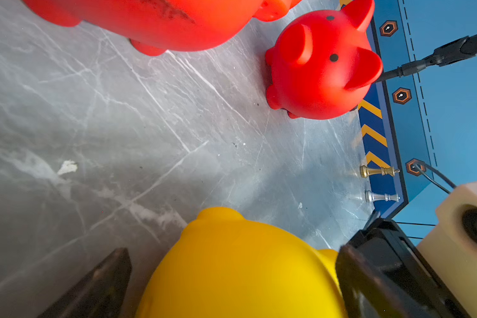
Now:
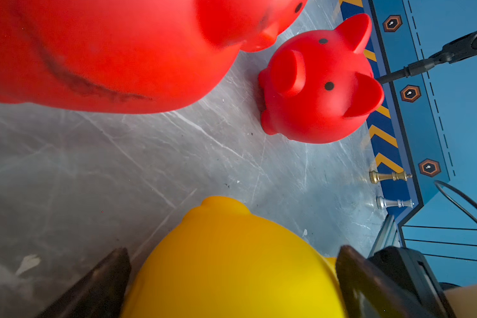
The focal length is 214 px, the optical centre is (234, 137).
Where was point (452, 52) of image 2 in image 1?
[442, 55]
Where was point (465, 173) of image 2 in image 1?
[447, 172]
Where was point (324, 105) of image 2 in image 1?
[328, 75]
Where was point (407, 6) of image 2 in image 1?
[403, 13]
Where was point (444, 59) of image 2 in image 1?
[435, 61]
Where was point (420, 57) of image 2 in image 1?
[412, 60]
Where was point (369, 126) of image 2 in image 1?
[362, 125]
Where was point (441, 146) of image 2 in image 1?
[427, 147]
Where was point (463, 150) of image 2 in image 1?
[447, 151]
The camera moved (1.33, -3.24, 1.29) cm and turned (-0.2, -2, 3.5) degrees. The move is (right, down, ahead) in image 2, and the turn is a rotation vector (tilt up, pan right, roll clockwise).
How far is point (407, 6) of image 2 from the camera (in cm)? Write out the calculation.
Same point in image 1: (403, 13)
Lens distortion: small, but non-square pixels can throw off triangulation
Estimated depth ≈ 59.7 cm
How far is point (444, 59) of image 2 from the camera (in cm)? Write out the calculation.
Same point in image 1: (435, 61)
Lens distortion: small, but non-square pixels can throw off triangulation
Estimated depth ≈ 41.2 cm
